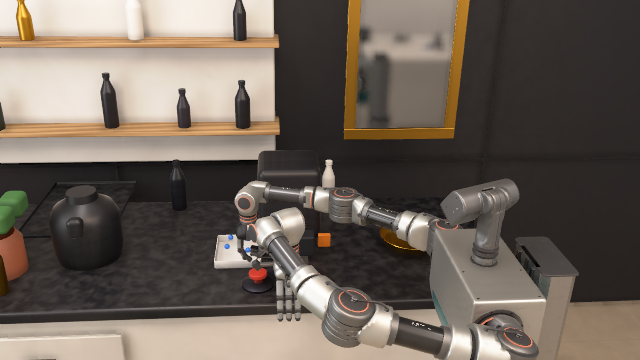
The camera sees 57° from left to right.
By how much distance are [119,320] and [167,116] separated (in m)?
1.06

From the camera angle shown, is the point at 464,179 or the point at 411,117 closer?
the point at 411,117

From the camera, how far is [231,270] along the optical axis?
2300 millimetres

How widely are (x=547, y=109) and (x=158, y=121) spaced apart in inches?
77.06

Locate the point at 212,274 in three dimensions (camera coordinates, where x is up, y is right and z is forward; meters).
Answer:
(-0.361, -0.410, 2.272)

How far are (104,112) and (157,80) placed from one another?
0.28 metres

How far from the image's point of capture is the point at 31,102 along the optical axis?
2.73m

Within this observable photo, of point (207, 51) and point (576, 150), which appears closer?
point (207, 51)

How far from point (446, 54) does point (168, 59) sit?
123.8 cm

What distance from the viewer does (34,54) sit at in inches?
104.11

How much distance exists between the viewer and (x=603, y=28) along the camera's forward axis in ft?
9.59

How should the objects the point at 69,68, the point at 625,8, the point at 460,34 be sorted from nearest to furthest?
the point at 460,34, the point at 69,68, the point at 625,8

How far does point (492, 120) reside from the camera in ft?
10.08

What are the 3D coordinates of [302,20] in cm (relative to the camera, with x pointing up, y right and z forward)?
(74.7, -8.2, 278.9)

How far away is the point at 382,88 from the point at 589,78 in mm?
1194

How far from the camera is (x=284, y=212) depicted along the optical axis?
1517 mm

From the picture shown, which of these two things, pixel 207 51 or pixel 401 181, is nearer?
pixel 207 51

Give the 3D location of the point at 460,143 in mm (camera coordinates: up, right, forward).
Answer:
(191, 734, 3110)

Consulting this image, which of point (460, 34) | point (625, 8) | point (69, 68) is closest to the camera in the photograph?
point (460, 34)

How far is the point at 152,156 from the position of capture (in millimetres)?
2883

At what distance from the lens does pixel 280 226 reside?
4.854 feet

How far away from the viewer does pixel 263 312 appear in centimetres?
211.1

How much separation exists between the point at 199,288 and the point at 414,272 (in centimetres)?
82.0
